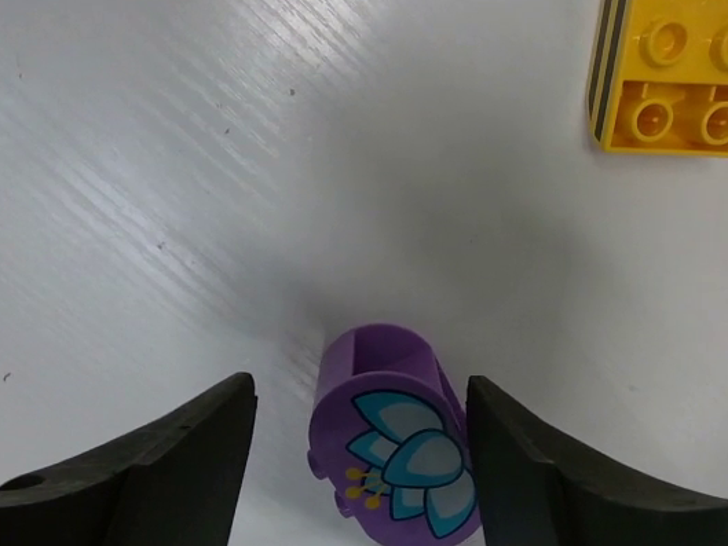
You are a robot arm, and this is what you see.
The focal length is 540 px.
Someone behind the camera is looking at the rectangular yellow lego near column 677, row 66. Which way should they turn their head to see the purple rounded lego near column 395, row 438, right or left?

left

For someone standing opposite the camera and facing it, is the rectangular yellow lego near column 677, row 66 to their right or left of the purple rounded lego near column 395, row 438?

left

